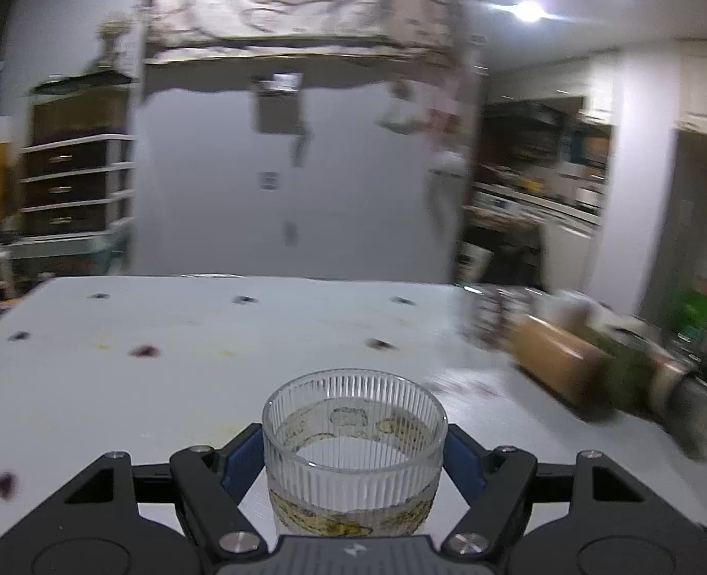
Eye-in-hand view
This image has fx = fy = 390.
| depth of the spot at (445,532) | 8.4 inches. |
| depth reading for the spot at (168,308) | 19.6 inches. |
| nearer the camera, the spot at (256,105) or the spot at (62,415) | The spot at (62,415). |
| the spot at (245,330) depth from viewpoint | 18.2 inches. |
| camera range to the spot at (548,127) | 102.1 inches. |
| camera-to-spot at (508,89) distance | 105.6 inches. |
